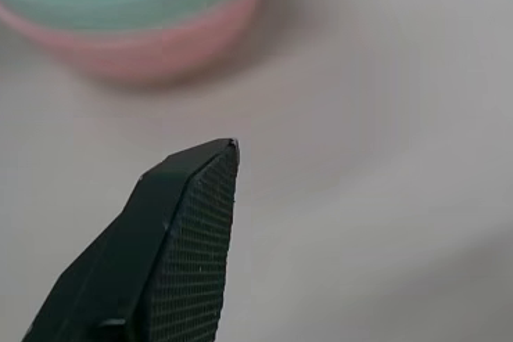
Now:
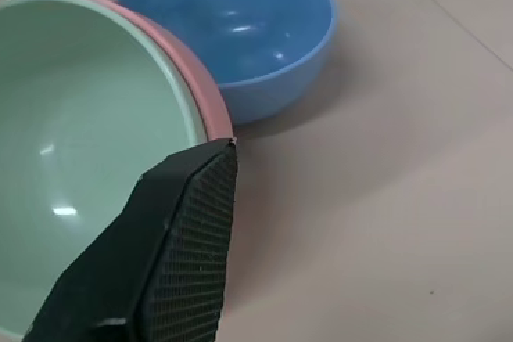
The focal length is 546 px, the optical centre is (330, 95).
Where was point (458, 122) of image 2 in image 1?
[439, 31]
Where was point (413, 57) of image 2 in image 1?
out of view
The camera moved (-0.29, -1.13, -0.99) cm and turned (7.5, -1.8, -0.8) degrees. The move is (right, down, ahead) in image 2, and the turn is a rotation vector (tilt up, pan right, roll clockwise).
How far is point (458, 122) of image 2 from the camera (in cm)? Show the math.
Match in image 1: (439, 31)
Lens distortion: small
Corrected for the turn = (439, 31) rotated by (-7.5, 1.8, 0.8) degrees = (457, 104)
Shift in y = 104 - 122 = -18 px
Pixels from centre = 104 - 95 = 9 px
Depth = (focal length * move down - pixels from centre * move ahead) / shift = (546 * (-1.13) - 9 * (-0.99)) / (-18) = (-616.98 - (-8.91)) / (-18) = -608.07 / (-18) = 33.8 cm
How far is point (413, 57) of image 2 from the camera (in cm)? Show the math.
Match in image 1: out of view, so can't triangulate
Estimated depth ≈ 38.2 cm
